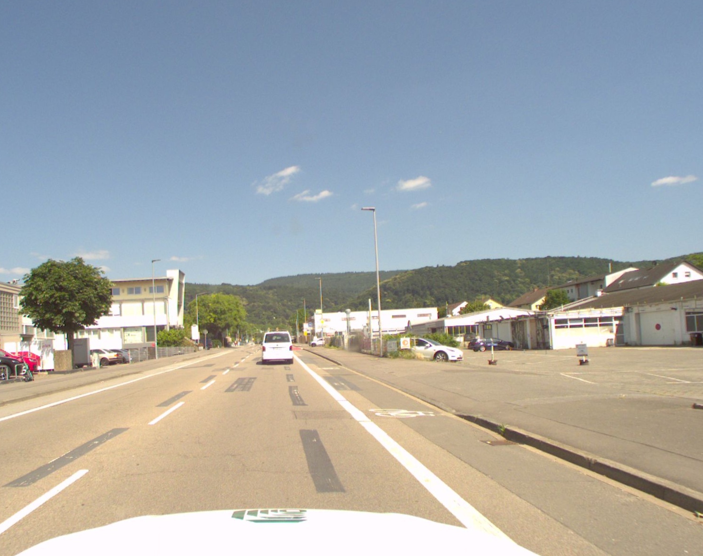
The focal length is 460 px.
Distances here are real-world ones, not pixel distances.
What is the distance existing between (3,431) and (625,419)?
34.3ft

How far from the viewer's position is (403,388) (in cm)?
1351

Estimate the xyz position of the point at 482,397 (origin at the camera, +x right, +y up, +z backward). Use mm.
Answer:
(2823, -2680, -10837)

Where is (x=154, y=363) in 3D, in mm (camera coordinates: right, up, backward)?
(-15668, -6545, -33754)

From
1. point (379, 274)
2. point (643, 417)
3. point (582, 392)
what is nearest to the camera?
point (643, 417)

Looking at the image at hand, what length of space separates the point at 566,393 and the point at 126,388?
13217mm

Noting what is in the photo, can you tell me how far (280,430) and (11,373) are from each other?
19085mm

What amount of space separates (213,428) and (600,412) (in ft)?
20.9

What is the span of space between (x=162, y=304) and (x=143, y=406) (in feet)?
200

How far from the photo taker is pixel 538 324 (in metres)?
50.3

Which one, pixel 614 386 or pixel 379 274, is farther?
pixel 379 274

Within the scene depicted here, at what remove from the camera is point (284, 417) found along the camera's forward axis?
8638mm

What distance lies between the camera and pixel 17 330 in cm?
4446

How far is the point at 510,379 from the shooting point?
1372 centimetres

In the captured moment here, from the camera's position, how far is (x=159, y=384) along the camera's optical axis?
15.9 m

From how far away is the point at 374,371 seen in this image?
1952 cm

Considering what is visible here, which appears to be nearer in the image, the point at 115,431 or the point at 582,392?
the point at 115,431

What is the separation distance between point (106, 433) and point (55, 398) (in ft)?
25.0

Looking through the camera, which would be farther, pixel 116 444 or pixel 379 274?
pixel 379 274

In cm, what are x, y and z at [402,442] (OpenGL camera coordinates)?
(68, -235, -666)

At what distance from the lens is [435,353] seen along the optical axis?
2876 centimetres

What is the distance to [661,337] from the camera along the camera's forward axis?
4620 cm

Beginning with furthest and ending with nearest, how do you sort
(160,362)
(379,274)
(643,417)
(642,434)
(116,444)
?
(160,362), (379,274), (643,417), (642,434), (116,444)
